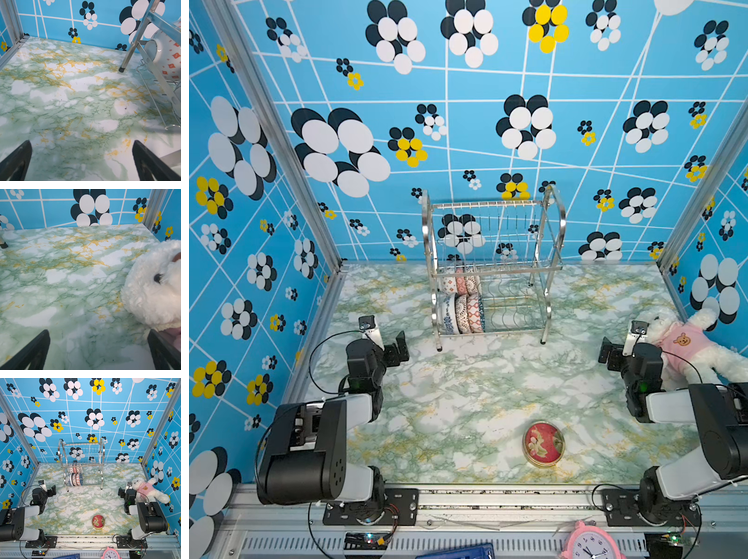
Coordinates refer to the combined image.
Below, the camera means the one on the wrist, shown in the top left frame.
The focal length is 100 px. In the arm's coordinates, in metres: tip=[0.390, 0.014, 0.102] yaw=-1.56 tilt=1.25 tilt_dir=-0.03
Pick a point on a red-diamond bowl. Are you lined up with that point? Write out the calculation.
Red-diamond bowl: at (172, 53)
Going straight down, the gripper lands at: (72, 166)
Offset right in the picture ~ 0.166 m
Offset up in the picture ~ 0.141 m
Picture right, in the arm's axes = (cos(yaw), sin(yaw)) = (cos(-1.56), sin(-1.56)) = (0.011, -1.000)
Picture up, in the arm's axes = (-sin(yaw), cos(yaw)) = (1.000, 0.011)
Move = offset right * picture right + offset up * picture up = 0.166 * (0.011, -1.000) + 0.141 * (1.000, 0.011) = (0.143, -0.164) m
Goal = tip + move = (0.390, 0.014) + (0.143, -0.164) = (0.533, -0.150) m
Length of the move = sqrt(0.143**2 + (-0.164)**2) = 0.218 m
Lined up (within 0.02 m)? 0.218 >= 0.02, so no
